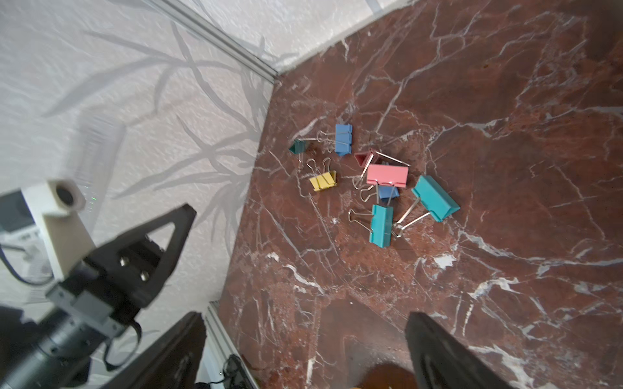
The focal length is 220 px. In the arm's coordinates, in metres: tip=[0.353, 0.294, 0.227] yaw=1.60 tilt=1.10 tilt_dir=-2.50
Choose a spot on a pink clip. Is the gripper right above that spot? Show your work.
Pink clip: pixel (384, 174)
Going straight down, the gripper lands at: (462, 299)
Offset right in the picture: about -0.054 m
Offset up in the picture: about 0.144 m
Picture right, in the arm's axes = (cos(yaw), sin(yaw)) = (cos(1.60), sin(1.60)) = (-0.029, 1.000)
Picture up, in the arm's axes = (-sin(yaw), cos(yaw)) = (-1.000, -0.029)
Move = offset right * picture right + offset up * picture up = -0.054 * (-0.029, 1.000) + 0.144 * (-1.000, -0.029) = (-0.142, -0.058) m
New position = tip + move = (0.353, 0.294) + (-0.142, -0.058) = (0.211, 0.236) m
Distance to move = sqrt((-0.142)^2 + (-0.058)^2) = 0.153 m
Lined up (within 0.02 m)? 0.153 >= 0.02, so no
